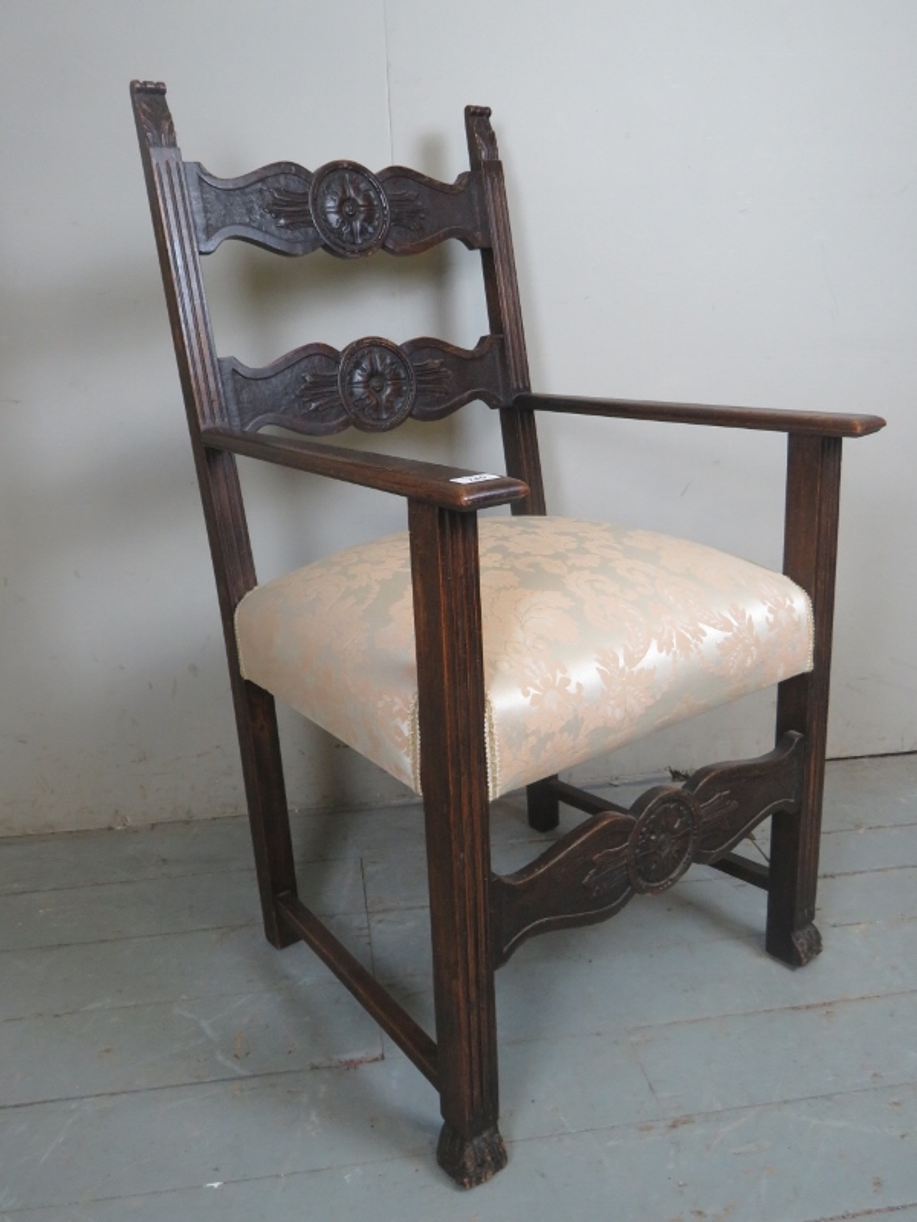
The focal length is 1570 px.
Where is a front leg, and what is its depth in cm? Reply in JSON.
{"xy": [459, 837], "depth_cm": 154.9}
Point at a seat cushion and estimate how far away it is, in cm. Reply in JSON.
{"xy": [543, 640], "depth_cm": 159.1}
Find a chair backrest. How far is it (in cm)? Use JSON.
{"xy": [346, 234], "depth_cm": 193.8}
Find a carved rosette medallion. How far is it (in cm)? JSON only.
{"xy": [662, 842], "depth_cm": 172.1}
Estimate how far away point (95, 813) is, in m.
2.374
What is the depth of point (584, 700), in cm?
158.5
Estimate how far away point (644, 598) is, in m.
1.683
